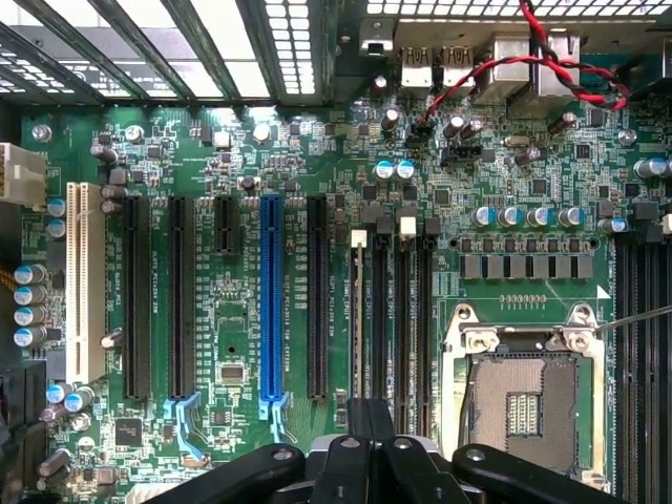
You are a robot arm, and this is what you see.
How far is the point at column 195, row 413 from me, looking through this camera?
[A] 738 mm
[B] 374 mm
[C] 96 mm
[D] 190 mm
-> [D] 190 mm
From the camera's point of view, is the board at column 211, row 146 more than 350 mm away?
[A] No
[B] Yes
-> [A] No
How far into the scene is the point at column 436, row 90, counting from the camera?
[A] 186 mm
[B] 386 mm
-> [A] 186 mm
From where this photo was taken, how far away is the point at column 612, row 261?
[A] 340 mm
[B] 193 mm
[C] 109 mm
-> [B] 193 mm
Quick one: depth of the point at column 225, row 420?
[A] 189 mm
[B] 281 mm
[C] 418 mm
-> [A] 189 mm
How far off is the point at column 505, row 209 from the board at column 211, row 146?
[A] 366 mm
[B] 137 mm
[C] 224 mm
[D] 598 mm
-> [B] 137 mm
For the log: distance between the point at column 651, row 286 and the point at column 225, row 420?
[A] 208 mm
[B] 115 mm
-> [A] 208 mm
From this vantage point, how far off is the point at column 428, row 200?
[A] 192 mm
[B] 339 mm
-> [A] 192 mm
